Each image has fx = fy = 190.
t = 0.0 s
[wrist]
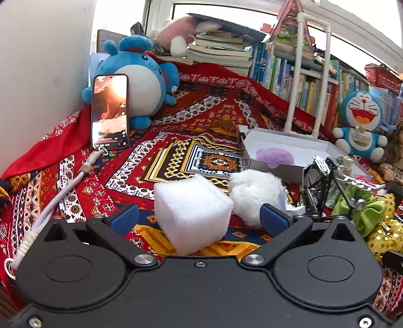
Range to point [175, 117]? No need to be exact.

539 mm

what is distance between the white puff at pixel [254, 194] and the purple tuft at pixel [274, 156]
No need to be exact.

133 mm

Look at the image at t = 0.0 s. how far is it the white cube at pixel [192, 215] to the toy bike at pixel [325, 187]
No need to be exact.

149 mm

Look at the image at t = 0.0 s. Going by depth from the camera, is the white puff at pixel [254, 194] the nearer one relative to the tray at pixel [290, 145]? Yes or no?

yes

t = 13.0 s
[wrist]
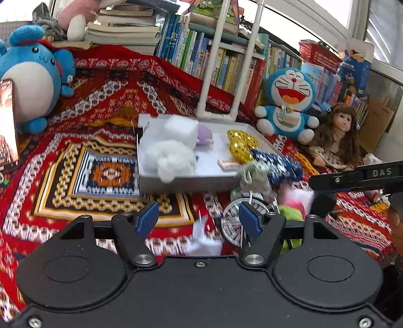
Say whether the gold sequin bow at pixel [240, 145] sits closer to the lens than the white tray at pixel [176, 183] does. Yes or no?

no

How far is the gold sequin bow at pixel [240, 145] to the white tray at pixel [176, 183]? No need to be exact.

182 mm

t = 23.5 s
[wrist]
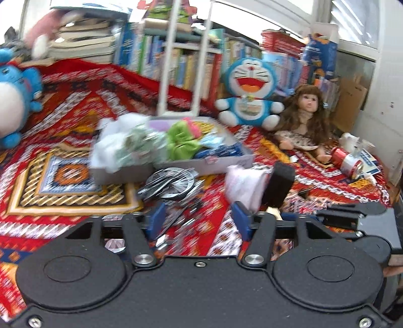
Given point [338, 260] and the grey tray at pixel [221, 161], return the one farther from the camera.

the grey tray at pixel [221, 161]

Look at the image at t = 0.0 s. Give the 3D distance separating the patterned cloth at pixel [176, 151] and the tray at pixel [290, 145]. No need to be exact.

322 mm

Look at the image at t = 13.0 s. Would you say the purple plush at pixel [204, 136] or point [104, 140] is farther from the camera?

the purple plush at pixel [204, 136]

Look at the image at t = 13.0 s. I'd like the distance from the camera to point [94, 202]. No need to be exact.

215 mm

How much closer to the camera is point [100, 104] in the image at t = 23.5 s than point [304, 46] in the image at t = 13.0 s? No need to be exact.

190 mm

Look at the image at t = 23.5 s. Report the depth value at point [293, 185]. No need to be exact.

353 mm

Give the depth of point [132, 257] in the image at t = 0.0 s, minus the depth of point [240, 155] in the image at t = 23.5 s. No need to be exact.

-284 mm

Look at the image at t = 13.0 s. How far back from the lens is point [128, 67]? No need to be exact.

389 mm

